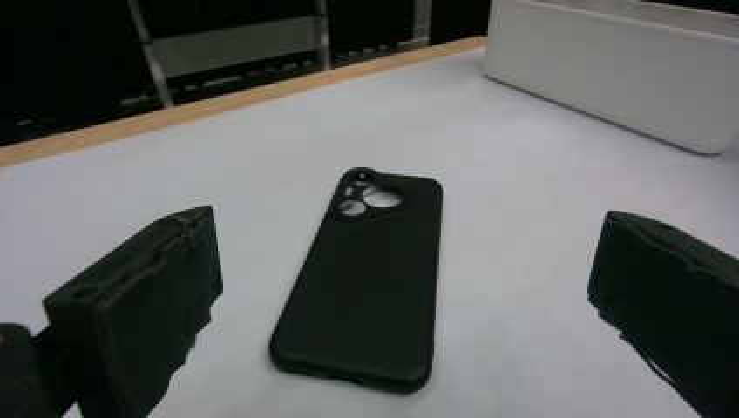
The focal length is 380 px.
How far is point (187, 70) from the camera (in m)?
1.566
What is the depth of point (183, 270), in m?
0.074
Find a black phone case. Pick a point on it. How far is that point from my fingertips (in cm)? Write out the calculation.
Where the fingertips would meet: pixel (401, 234), depth ~ 11.4 cm
Black phone case: pixel (352, 335), depth ~ 18.2 cm
Forward = object depth - fingertip depth = 18.2 - 11.4 = 6.8 cm
Right of the fingertips ~ -1.8 cm
Down from the fingertips ~ 5.3 cm
Straight-line distance = sqrt(forward**2 + right**2 + down**2) = sqrt(6.8**2 + (-1.8)**2 + 5.3**2) = 8.8 cm
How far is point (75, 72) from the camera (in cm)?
137.4
